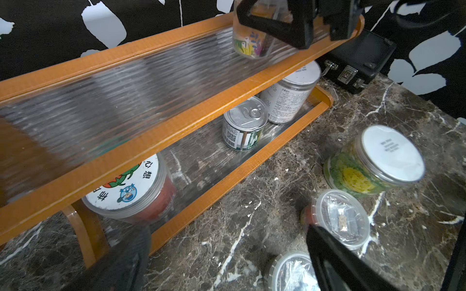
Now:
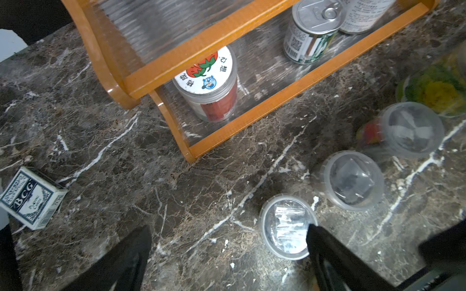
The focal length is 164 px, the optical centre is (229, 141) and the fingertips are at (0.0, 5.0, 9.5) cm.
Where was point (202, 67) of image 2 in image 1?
[122, 174]
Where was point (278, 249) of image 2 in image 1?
out of view
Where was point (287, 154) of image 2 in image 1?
[235, 254]
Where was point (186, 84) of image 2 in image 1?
[96, 198]
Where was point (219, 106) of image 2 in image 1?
[146, 213]
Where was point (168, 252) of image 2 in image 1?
out of view
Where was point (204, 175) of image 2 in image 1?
out of view
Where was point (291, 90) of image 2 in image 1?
[232, 178]
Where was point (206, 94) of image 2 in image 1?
[122, 209]
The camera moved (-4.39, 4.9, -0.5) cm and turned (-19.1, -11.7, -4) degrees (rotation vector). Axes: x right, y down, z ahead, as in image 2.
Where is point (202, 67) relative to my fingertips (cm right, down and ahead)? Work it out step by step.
Same point in image 1: (122, 174)
Lens distortion: small, but non-square pixels can throw off triangulation
Depth ≈ 20.0 cm
Right of the camera ≈ -3.3 cm
Down from the camera ≈ -8.4 cm
From the fingertips = (right, down, depth) - fingertips = (-3.3, -8.4, 20.0) - (0.0, 5.0, 9.5) = (-3.3, -13.4, 10.5) cm
Is that point where the fingertips would close? no
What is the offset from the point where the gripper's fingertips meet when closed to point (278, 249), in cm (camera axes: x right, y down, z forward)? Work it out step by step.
Same point in image 1: out of view, so can't triangulate
Depth ≈ 19.0 cm
Right of the camera ≈ 5.8 cm
Down from the camera ≈ 11.8 cm
From the fingertips = (right, down, depth) - fingertips = (5.8, 11.8, 19.0) - (0.0, 5.0, 9.5) = (5.8, 6.8, 9.5) cm
Is that point where the fingertips would close? no
